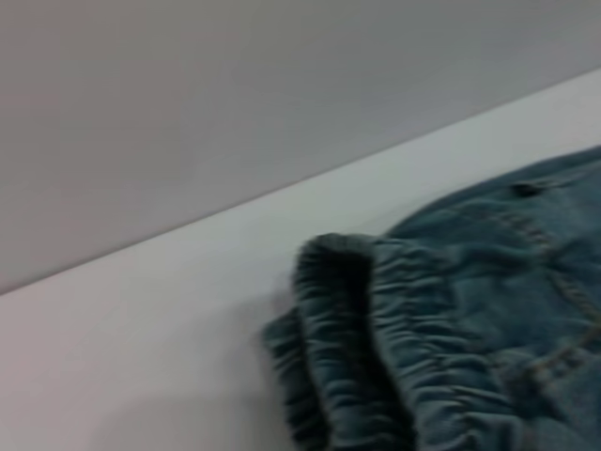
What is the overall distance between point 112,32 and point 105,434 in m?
0.178

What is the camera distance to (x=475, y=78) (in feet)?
1.285

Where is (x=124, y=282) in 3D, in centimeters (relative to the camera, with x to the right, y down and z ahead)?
(-9.4, 3.0, 31.8)

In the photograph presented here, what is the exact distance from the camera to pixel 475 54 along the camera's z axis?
374 mm

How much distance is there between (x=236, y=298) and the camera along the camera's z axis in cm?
31.2

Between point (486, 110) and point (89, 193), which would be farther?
point (486, 110)

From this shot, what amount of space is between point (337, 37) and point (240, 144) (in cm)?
7.9

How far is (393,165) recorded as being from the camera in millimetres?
384

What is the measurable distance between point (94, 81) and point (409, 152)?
21.6 cm

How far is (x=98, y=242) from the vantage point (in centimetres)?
32.6

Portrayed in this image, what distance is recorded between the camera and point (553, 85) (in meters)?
0.439

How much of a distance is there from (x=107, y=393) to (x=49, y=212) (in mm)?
97

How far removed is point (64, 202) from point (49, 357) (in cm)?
7.8

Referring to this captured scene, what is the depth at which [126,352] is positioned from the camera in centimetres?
28.9

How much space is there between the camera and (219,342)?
0.294 meters

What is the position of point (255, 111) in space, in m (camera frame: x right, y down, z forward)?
(-0.021, -0.065, 0.315)

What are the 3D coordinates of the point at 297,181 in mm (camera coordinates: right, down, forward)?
(2, -30, 371)

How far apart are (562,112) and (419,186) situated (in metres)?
0.138

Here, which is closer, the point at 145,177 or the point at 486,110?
the point at 145,177

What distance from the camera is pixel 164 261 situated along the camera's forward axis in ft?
1.078
